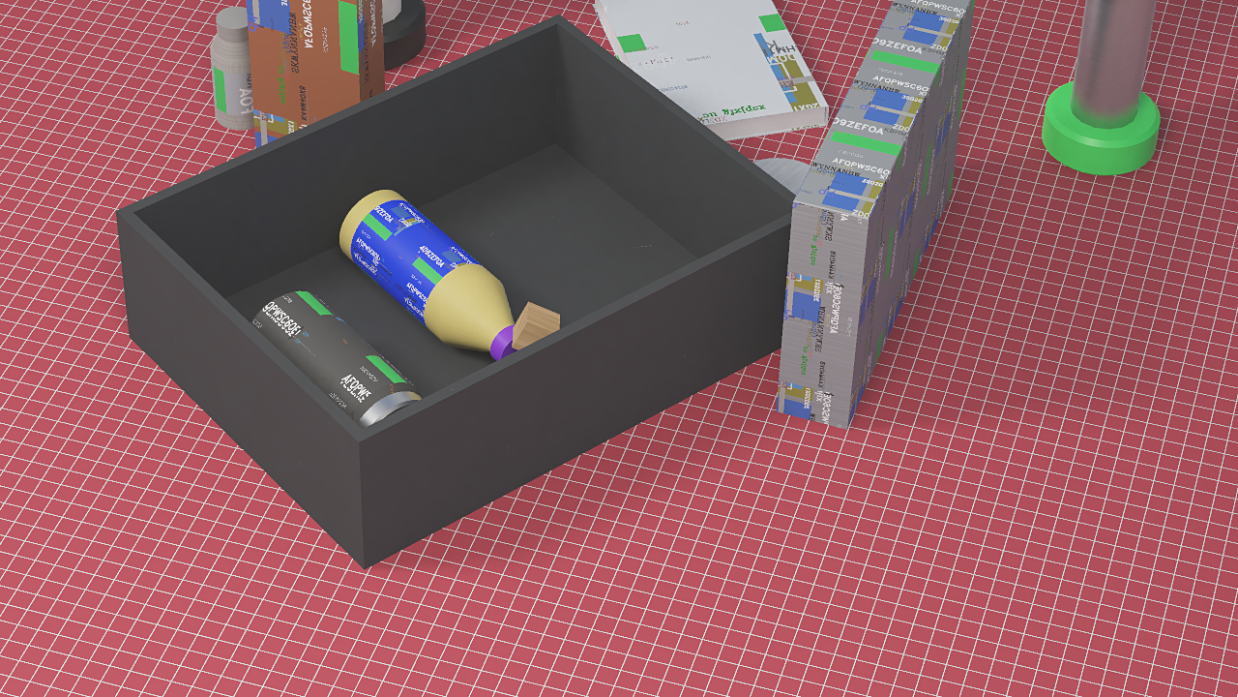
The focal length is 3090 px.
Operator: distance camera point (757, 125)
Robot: 2.48m
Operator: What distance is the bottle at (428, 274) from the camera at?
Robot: 2.25m
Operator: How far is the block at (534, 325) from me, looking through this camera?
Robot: 2.19m
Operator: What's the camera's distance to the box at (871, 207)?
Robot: 2.10m
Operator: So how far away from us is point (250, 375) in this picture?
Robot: 2.13m
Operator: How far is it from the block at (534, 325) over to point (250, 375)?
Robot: 0.21m
